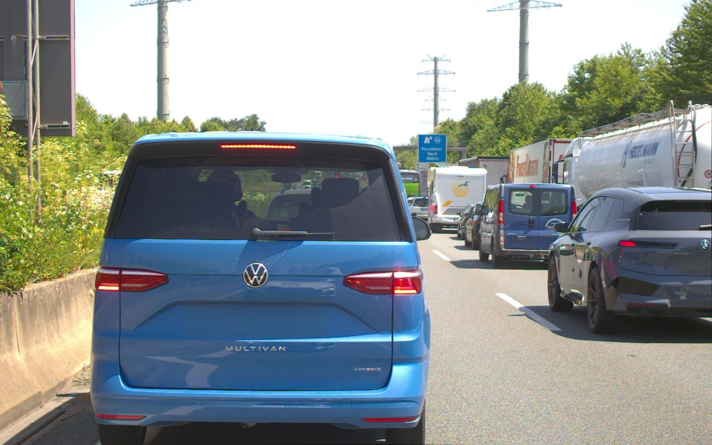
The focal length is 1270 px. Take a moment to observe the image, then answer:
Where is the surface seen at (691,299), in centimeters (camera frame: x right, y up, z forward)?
(354, -85, 1331)

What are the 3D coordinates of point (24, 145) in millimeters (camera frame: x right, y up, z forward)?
(-3126, 686, 12057)

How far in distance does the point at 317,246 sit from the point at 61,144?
27.3ft

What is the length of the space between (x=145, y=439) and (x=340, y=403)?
1232 mm

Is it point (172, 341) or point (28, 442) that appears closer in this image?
point (172, 341)

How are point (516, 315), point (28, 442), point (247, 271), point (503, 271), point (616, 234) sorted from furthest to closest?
point (503, 271), point (516, 315), point (616, 234), point (28, 442), point (247, 271)

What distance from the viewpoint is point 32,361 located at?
9484mm

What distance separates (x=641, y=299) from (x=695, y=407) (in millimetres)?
4160

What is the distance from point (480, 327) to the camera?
597 inches

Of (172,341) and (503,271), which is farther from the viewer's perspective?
(503,271)

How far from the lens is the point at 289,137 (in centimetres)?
739

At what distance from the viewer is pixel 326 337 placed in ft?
21.9

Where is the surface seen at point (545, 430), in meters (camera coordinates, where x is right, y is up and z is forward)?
(1.28, -1.41, 8.46)

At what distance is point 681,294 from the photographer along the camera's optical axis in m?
13.3

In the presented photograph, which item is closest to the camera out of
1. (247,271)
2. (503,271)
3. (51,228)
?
(247,271)

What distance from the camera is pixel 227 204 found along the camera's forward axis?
7.10m

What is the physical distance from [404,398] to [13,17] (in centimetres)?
848

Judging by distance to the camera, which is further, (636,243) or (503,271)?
(503,271)

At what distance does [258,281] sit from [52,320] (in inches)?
168

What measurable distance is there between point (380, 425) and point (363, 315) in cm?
58

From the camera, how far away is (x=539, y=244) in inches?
1109

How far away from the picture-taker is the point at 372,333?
6.69 metres

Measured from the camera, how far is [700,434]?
27.4 feet
